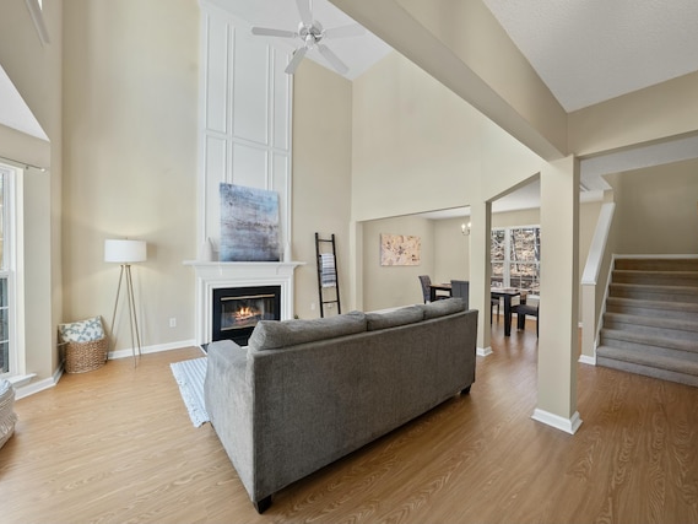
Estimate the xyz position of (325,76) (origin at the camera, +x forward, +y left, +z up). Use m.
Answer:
(5.57, 0.47, 3.58)

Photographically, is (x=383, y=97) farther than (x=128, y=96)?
Yes

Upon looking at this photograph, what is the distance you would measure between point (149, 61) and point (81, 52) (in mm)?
709

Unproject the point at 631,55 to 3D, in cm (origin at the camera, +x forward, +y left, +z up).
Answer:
(167, -153, 112)

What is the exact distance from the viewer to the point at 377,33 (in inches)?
40.8

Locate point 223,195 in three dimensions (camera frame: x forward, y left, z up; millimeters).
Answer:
(4300, 1918, 1008)

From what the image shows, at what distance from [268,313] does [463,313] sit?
3.26m

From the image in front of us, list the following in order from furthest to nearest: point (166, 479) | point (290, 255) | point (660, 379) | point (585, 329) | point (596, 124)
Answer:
point (290, 255) > point (585, 329) > point (660, 379) > point (596, 124) > point (166, 479)

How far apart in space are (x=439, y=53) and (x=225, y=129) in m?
4.13

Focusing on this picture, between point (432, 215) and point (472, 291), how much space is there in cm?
376

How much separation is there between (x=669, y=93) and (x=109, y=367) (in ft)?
17.8

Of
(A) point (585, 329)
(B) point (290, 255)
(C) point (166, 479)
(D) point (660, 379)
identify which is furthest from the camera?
(B) point (290, 255)

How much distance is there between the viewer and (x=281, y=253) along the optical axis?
495 cm

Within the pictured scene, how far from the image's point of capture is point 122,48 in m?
3.55

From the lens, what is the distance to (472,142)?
4063 mm

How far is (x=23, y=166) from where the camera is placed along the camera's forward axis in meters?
2.37

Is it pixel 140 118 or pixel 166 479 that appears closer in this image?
pixel 166 479

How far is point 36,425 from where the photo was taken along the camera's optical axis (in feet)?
6.78

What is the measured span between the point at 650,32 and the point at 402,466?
105 inches

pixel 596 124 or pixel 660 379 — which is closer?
pixel 596 124

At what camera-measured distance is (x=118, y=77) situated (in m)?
3.52

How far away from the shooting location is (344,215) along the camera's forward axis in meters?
5.87

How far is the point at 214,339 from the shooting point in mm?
4204
